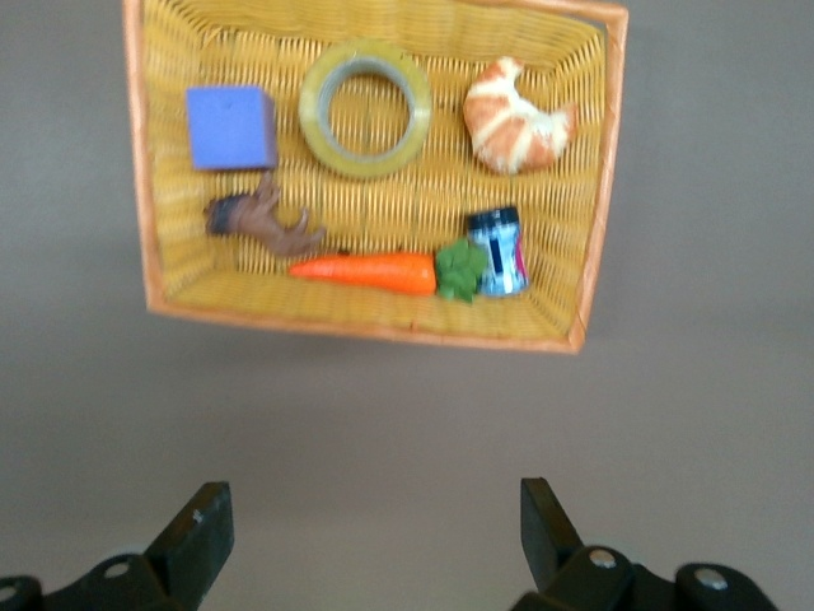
width of the tape (meters):
0.109
the basket distance from viewpoint (meters):
0.418
the tape depth (from camera) (meters):
0.399
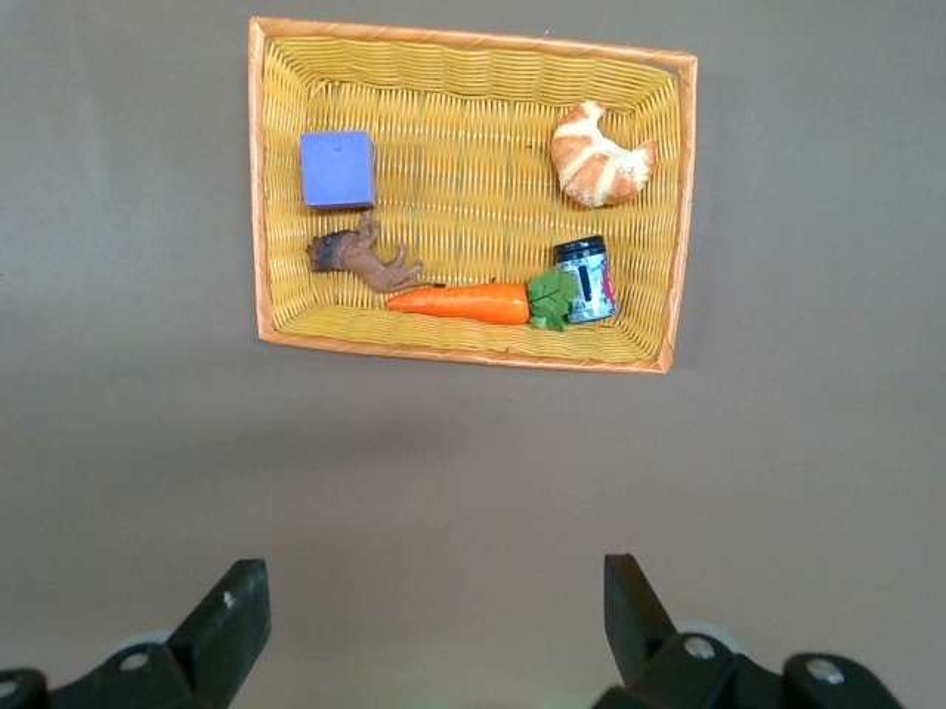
width of the basket (meters):
0.396
the basket distance from viewpoint (meters):
0.560
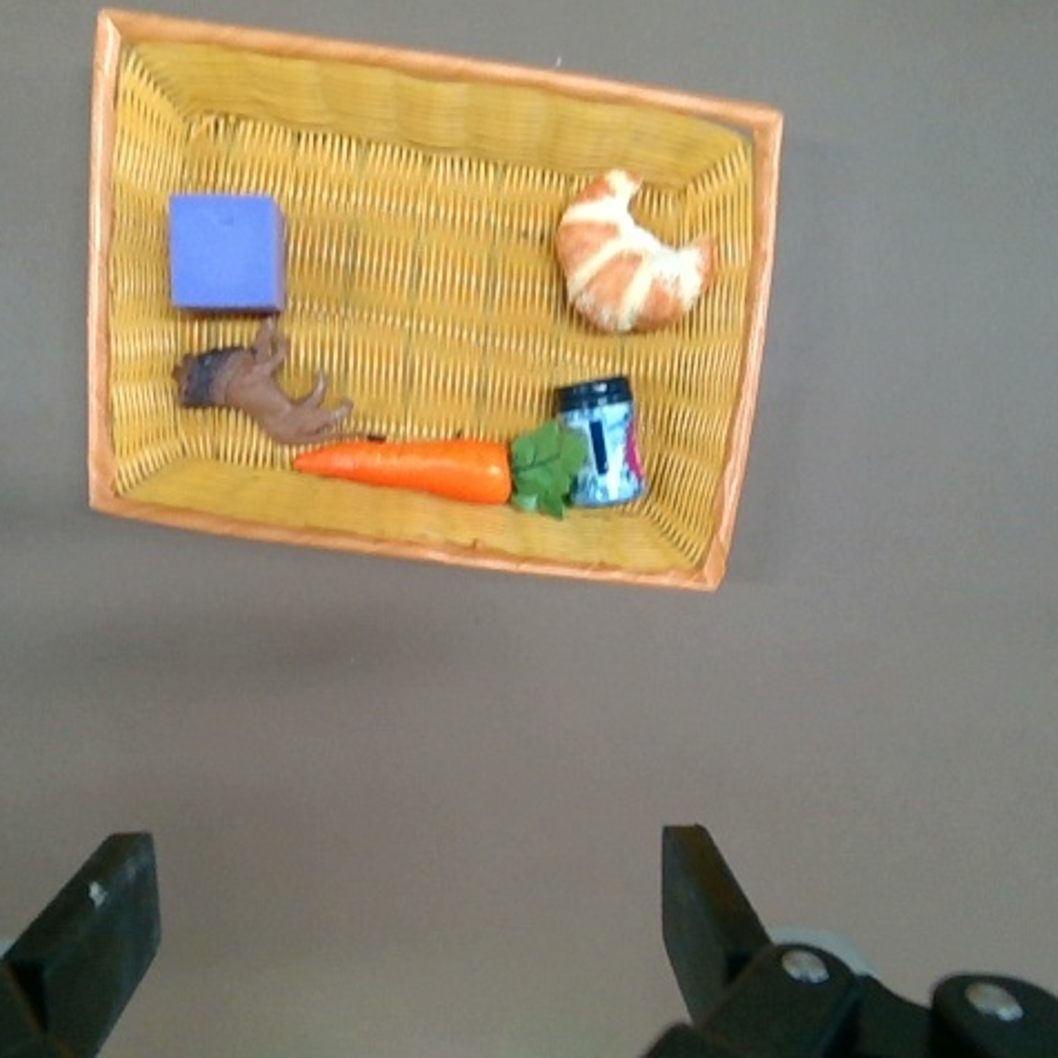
the basket distance from viewpoint (meters):
0.550
